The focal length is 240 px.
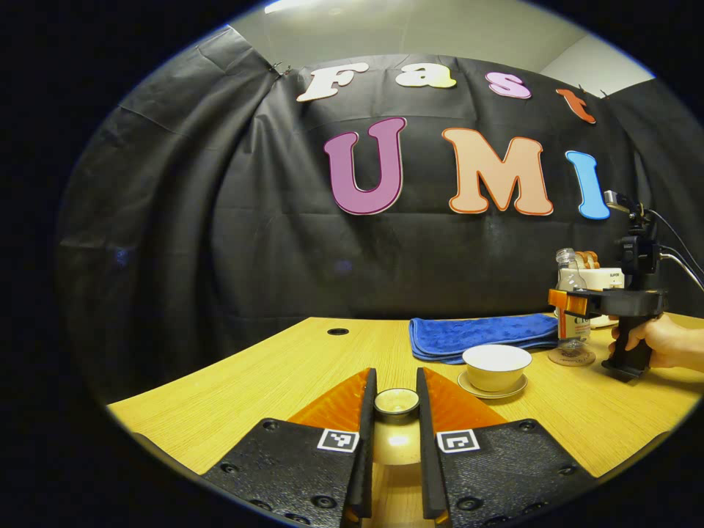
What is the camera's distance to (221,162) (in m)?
0.59

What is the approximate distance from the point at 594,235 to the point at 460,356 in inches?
27.11

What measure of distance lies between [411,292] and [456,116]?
0.66 meters

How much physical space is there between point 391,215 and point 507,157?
422mm

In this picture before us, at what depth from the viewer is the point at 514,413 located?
152 millimetres

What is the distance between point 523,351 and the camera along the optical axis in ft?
0.69

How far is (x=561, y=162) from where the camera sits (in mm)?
469

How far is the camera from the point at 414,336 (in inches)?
16.62

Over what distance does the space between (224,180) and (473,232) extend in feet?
2.49

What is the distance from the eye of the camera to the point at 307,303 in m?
0.71

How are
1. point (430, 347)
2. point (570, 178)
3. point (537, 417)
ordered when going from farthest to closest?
1. point (570, 178)
2. point (430, 347)
3. point (537, 417)

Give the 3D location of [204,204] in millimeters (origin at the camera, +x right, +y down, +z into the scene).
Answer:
(-432, -189, 560)

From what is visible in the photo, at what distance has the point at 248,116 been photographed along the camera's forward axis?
25.11 inches

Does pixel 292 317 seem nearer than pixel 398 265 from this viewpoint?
No

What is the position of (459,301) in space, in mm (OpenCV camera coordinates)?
(299, 119, 601)

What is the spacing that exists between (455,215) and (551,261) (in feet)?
1.13

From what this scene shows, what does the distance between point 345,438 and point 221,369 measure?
13.42 inches

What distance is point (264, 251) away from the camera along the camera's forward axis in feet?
2.24

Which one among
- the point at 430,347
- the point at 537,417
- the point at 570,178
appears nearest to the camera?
the point at 537,417

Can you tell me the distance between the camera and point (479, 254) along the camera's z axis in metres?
0.58

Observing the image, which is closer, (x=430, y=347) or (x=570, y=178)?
(x=430, y=347)

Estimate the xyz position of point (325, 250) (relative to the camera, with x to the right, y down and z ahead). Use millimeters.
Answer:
(-80, -45, 684)

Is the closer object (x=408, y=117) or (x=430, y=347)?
(x=430, y=347)
